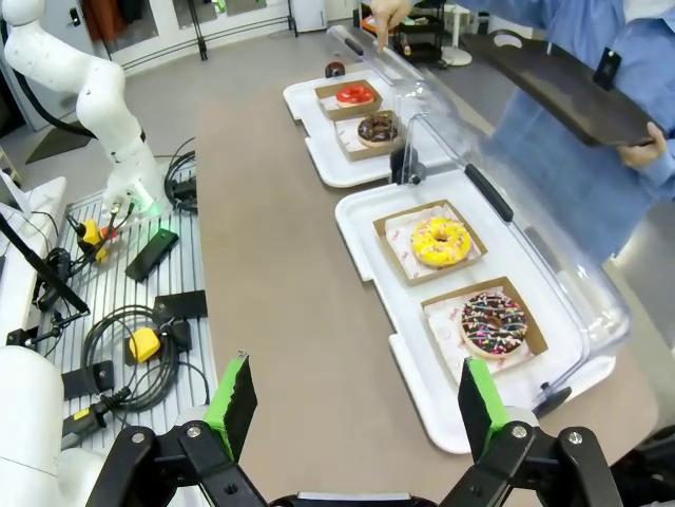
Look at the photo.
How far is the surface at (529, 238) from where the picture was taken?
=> About 0.374 m from the camera.
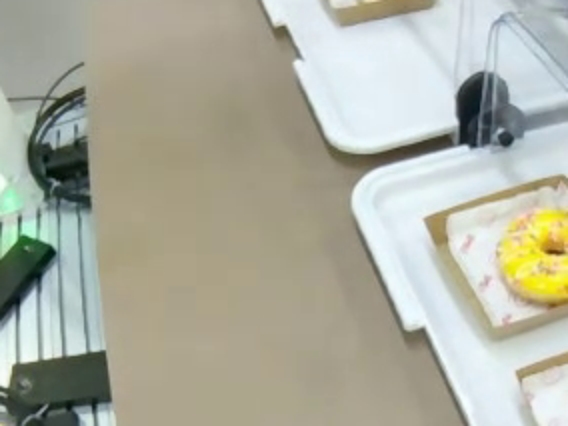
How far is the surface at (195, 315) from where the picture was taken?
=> About 0.617 m from the camera.
